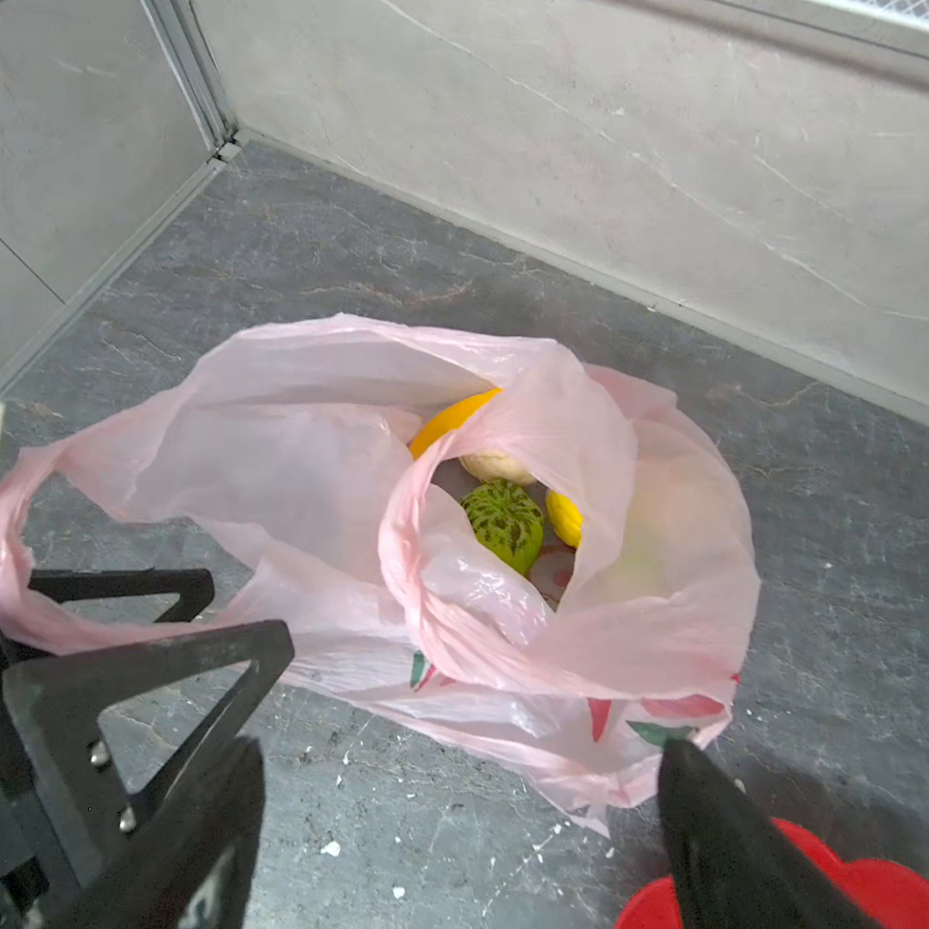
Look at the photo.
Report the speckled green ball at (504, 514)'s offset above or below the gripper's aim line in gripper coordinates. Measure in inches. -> 4.6 inches down.
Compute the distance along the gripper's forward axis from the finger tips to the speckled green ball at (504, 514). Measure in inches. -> Approx. 10.4 inches.
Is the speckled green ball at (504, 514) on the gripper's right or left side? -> Right.
